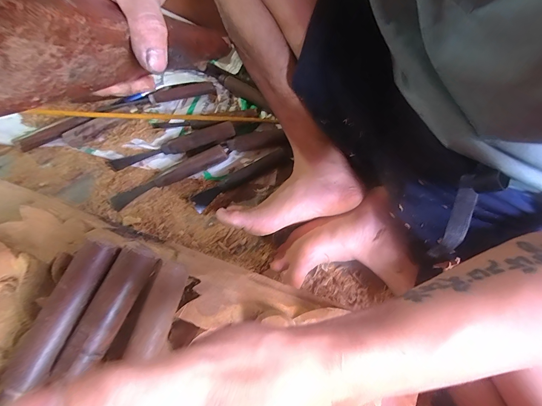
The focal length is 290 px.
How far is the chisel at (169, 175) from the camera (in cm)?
49.7
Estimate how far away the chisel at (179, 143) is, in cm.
50.9
